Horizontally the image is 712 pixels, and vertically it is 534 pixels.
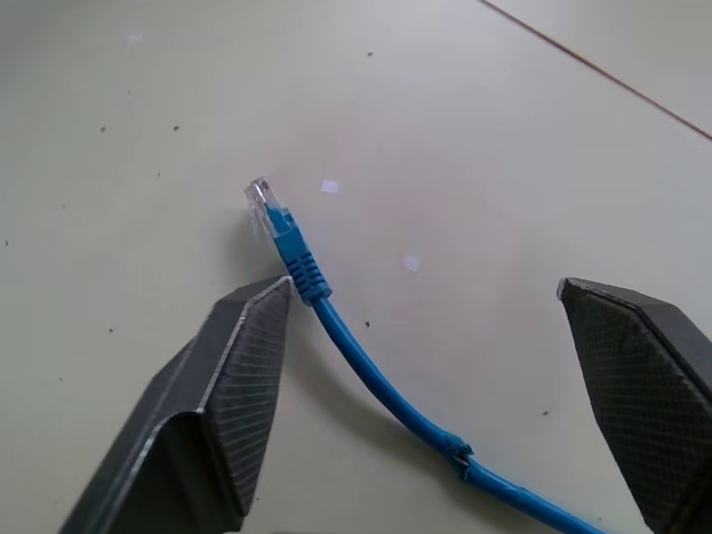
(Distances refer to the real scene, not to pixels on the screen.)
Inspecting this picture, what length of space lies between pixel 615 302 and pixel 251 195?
10.2 cm

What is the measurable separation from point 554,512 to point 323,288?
0.260 ft

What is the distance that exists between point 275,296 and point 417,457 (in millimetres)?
59

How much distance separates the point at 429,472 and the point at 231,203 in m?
0.097

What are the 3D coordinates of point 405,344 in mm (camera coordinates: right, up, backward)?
(16, -22, -124)

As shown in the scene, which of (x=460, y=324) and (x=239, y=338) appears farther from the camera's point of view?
(x=460, y=324)

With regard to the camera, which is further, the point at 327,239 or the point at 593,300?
the point at 327,239

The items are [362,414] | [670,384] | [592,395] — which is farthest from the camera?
[362,414]

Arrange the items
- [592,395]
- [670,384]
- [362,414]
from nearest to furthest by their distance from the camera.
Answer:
1. [670,384]
2. [592,395]
3. [362,414]

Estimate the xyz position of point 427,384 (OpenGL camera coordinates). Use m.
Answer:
(0.021, -0.032, -0.119)

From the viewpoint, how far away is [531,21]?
183mm

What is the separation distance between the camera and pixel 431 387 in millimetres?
119

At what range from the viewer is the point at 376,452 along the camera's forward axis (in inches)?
4.43

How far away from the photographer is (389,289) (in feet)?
0.430

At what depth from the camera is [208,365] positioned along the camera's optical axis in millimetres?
64

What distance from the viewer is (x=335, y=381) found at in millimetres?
119

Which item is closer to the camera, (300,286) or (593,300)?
(593,300)

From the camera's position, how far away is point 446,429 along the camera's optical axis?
0.376 ft

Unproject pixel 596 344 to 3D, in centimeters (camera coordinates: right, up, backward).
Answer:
(4.8, -1.5, -8.5)

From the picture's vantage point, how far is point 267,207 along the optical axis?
13.1 centimetres

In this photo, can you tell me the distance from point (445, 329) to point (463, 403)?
21 mm

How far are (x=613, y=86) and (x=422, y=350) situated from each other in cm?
13.7

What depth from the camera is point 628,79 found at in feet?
0.573
